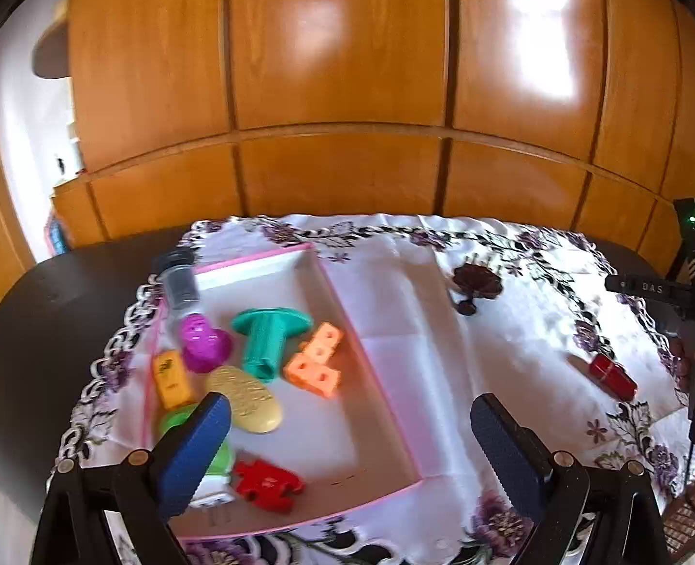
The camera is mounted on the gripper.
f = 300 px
1. Which is more close to camera, pixel (408, 176) or pixel (593, 292)?
pixel (593, 292)
2. Pixel (323, 175) is how far from the camera? Round it.
52cm
3. For this image, determine the depth of pixel (456, 390). Round it.
24cm
4. how far away is pixel (140, 370) from the camera in this shot
Round it.
25cm
5. Camera-to-pixel (284, 490) range? Round it.
16cm
